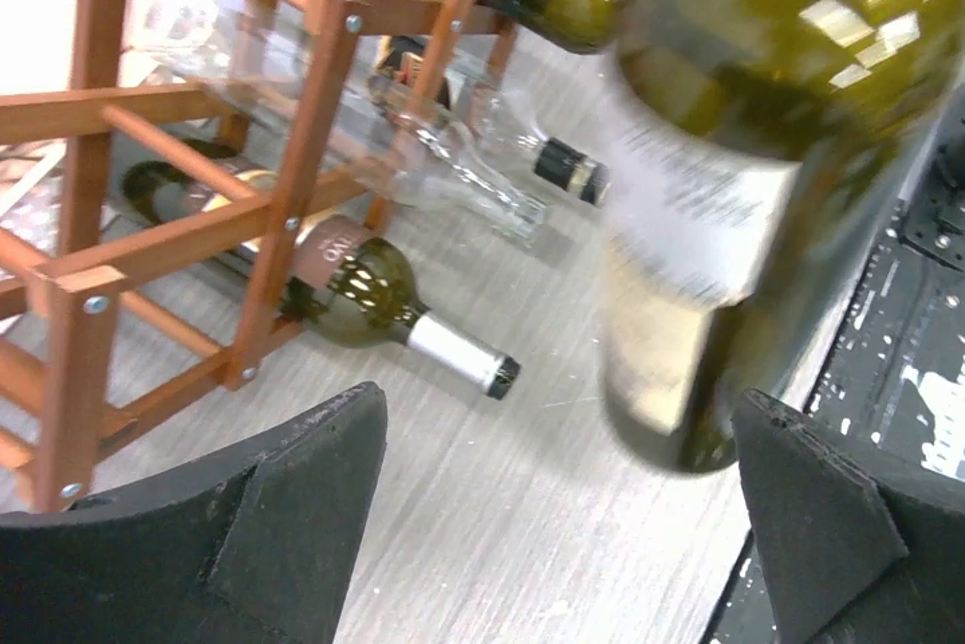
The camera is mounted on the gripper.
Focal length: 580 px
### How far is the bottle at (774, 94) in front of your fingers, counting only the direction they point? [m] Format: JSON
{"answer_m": 0.027}

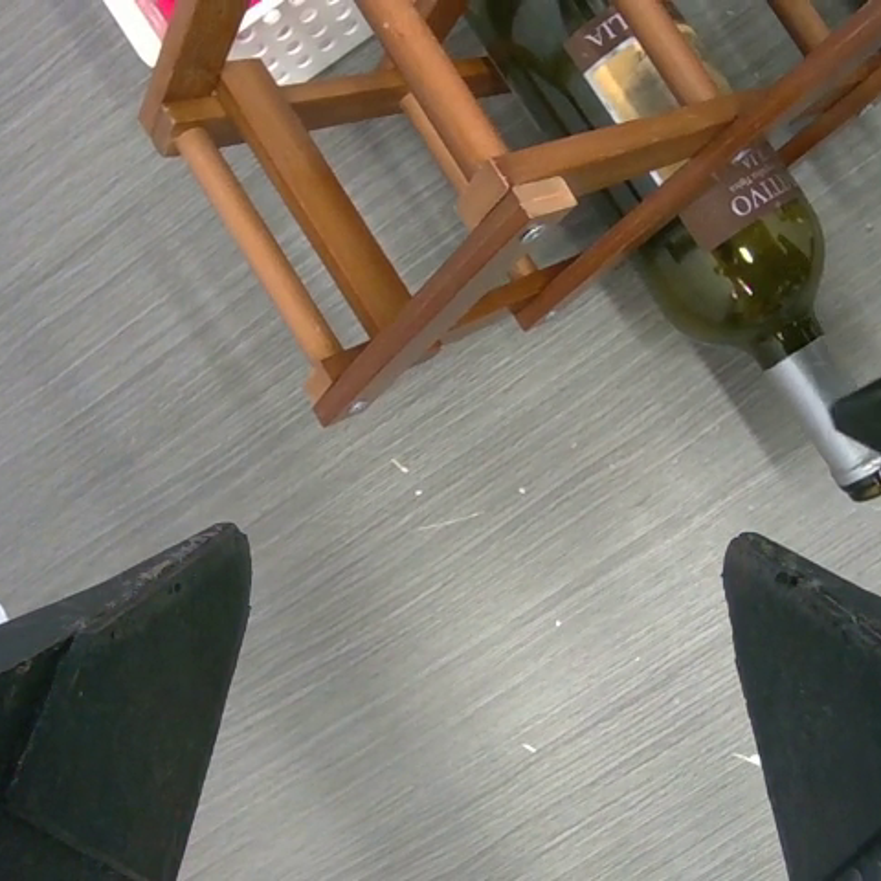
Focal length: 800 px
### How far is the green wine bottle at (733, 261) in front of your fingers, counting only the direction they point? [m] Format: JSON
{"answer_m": 0.171}

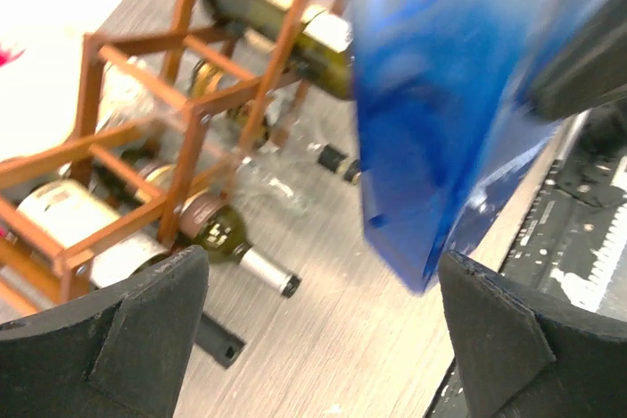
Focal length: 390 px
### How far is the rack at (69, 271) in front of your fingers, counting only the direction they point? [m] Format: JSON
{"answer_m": 0.066}

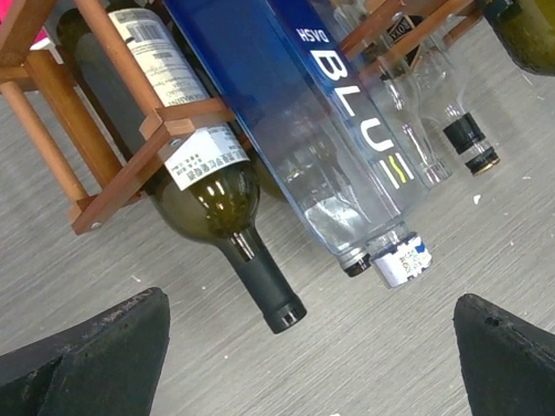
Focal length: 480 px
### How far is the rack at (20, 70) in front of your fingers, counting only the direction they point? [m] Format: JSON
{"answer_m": 0.217}

